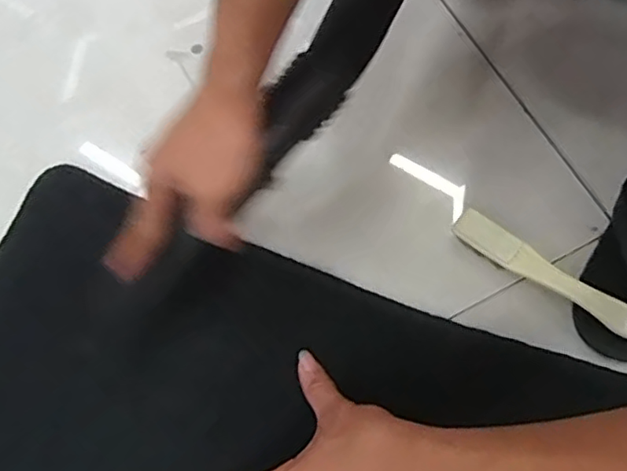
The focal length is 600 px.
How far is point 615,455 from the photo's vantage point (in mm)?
284

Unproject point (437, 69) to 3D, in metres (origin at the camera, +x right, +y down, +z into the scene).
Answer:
(0.123, -0.163, 0.585)

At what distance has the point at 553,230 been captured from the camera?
520 mm

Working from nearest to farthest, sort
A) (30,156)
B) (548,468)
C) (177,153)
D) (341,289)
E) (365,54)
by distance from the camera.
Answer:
(548,468)
(177,153)
(365,54)
(341,289)
(30,156)

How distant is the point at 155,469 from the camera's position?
1.481 feet

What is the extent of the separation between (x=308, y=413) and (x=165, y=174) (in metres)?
0.205

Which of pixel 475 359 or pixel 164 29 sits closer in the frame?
pixel 475 359

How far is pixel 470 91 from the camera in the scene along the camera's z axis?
57.8 centimetres

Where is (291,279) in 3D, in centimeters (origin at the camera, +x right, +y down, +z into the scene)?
(-1.8, 3.6, 49.7)

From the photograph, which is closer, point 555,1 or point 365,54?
point 365,54

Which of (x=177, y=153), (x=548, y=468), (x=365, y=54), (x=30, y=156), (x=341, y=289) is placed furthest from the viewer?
(x=30, y=156)

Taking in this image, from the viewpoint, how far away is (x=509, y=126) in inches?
22.06

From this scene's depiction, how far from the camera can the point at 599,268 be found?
482 millimetres

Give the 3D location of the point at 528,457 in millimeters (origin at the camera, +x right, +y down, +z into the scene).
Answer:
(115, 119, 316)

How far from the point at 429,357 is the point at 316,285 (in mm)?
109

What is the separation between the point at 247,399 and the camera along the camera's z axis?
0.463 metres

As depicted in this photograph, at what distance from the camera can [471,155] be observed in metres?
0.564

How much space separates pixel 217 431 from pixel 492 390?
214mm

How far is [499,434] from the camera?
0.343m

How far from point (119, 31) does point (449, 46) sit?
33.9cm

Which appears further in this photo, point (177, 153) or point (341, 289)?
point (341, 289)

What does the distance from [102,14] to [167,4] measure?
0.069 m

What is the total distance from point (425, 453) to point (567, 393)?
0.164m
